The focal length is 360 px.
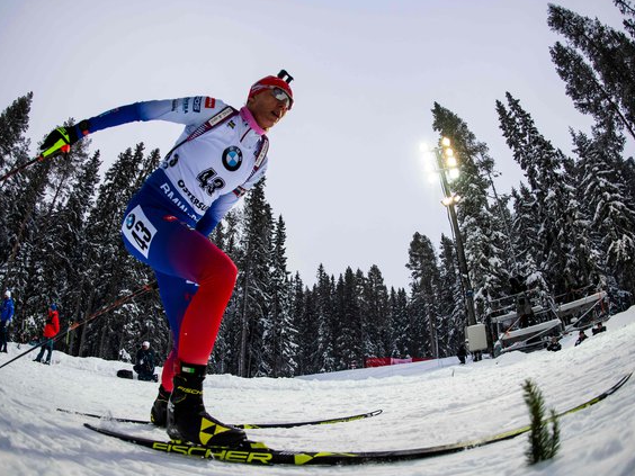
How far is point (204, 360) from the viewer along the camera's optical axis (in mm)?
1994

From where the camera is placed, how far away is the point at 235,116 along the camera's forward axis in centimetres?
269

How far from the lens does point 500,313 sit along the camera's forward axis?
2691 centimetres

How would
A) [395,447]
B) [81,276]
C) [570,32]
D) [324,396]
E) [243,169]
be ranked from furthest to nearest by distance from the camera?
1. [81,276]
2. [570,32]
3. [324,396]
4. [243,169]
5. [395,447]

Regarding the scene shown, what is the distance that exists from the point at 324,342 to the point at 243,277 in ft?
68.4

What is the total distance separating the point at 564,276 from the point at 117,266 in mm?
32920

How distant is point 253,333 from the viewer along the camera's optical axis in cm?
3664

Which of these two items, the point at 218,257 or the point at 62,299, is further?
the point at 62,299

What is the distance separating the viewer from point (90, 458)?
1.35m

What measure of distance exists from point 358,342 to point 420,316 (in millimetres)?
10349

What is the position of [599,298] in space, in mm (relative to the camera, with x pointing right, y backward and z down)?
(9129, -12063, 1969)

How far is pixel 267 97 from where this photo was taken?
2819 mm

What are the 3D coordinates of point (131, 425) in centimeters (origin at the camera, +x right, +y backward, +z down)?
(-124, -238, 125)

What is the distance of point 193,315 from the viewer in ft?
6.55

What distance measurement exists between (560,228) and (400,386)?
25428mm

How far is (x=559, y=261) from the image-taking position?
2841 centimetres

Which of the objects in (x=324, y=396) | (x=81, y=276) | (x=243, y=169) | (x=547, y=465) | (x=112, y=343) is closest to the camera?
(x=547, y=465)

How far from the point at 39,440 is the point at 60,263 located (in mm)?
30097

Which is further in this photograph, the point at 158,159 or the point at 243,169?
the point at 158,159

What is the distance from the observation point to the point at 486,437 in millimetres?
1735

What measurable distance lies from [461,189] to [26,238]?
101 feet

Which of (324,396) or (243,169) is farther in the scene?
(324,396)

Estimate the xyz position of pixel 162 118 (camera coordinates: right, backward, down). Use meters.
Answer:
(-1.15, -2.65, -0.89)
